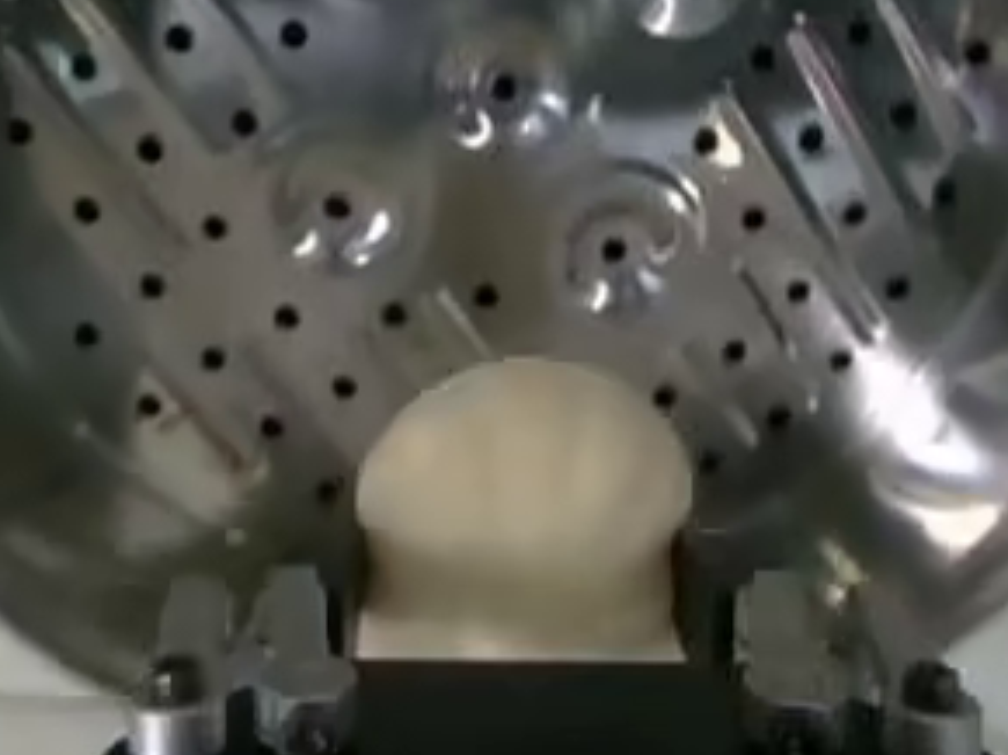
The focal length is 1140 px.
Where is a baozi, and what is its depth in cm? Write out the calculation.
Location: (516, 509)
Edges: (356, 506), (689, 506)
Span in pixels = 689 - 356 = 333 px
True span ≈ 6.8 cm
Depth = focal length * true span / span in pixels = 1140 * 6.8 / 333 = 23.3 cm
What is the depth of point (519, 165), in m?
0.28
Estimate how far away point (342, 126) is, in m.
0.28
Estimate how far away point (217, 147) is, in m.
0.28
